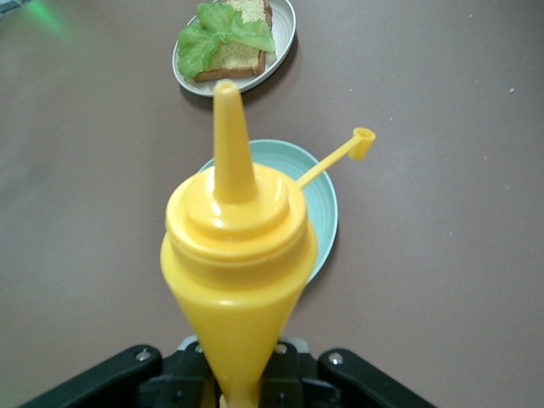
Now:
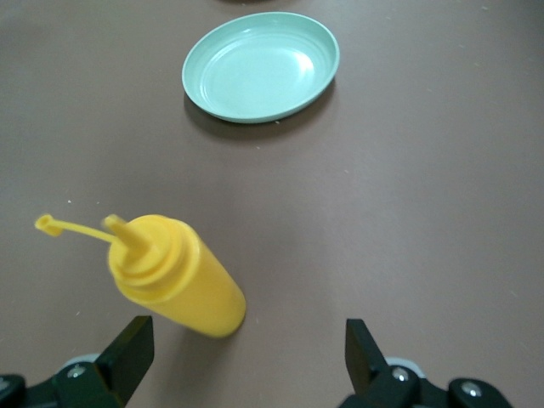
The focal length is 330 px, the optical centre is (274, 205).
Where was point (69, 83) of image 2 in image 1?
[71, 241]
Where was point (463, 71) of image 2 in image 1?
[491, 201]
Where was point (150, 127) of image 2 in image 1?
[154, 300]
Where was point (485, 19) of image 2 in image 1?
[514, 111]
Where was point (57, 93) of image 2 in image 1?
[63, 255]
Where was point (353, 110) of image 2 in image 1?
[362, 270]
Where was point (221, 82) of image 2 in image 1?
hidden
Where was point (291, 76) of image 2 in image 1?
hidden
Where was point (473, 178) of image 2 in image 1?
[516, 375]
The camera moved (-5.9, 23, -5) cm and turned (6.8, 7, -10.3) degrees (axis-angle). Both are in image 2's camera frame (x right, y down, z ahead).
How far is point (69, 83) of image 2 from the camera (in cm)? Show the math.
Same point in image 1: (71, 241)
Lens distortion: small
Corrected for the turn = (71, 241) rotated by (-6.8, -7, 10.3) degrees = (0, 241)
Shift in y = 241 - 83 = 158 px
Pixels from centre = 241 - 205 = 36 px
Depth = (focal length × move down - pixels from centre × move ahead) / shift = (330 × 23 - 36 × (-5)) / 158 = (7590 - (-180)) / 158 = 7770 / 158 = 49.2 cm
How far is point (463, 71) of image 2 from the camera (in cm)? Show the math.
Same point in image 1: (491, 201)
Lens distortion: small
Corrected for the turn = (491, 201) rotated by (-6.8, -7, 10.3) degrees = (434, 272)
Shift in y = 272 - 71 = 201 px
Pixels from centre = 272 - 205 = 67 px
Depth = (focal length × move down - pixels from centre × move ahead) / shift = (330 × 23 - 67 × (-5)) / 201 = (7590 - (-335)) / 201 = 7925 / 201 = 39.4 cm
